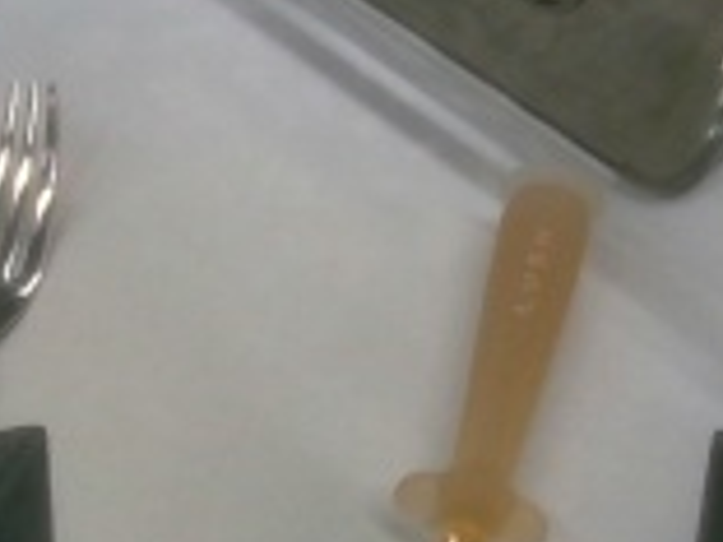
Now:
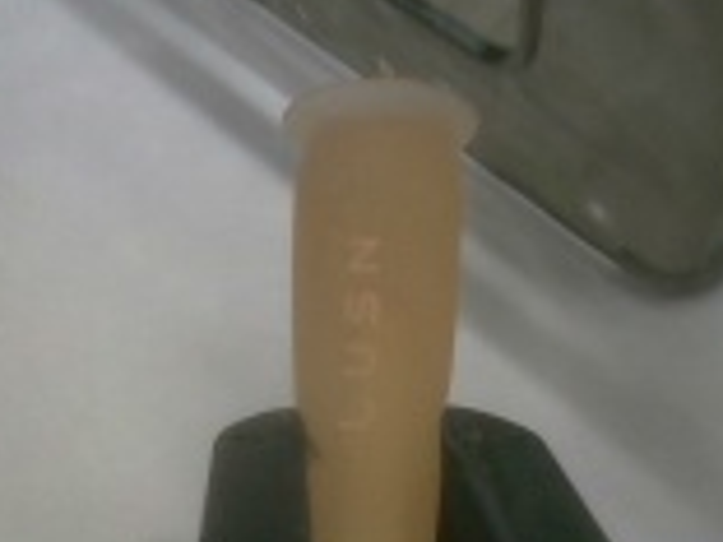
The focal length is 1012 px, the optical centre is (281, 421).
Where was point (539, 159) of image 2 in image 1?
[570, 88]
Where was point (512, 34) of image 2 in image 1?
out of view
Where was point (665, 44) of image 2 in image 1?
out of view
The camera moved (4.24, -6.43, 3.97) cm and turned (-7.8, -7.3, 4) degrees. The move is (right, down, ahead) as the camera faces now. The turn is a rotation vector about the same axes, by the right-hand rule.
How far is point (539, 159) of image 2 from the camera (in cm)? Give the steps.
In image 1: (570, 88)
Lens distortion: small
With the camera's turn undone = (570, 88) rotated by (7.8, 7.3, -4) degrees = (706, -120)
Shift in y = -120 - 159 = -279 px
Pixels from centre = -120 - 421 = -541 px
Depth = (focal length · move down - pixels from centre · move ahead) / shift = (1012 · (-6.43) - (-541) · 3.97) / (-279) = (-6507.16 - (-2147.77)) / (-279) = -4359.39 / (-279) = 15.6 cm
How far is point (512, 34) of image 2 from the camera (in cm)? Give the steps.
In image 1: out of view, so can't triangulate
Depth by eye ≈ 13.5 cm
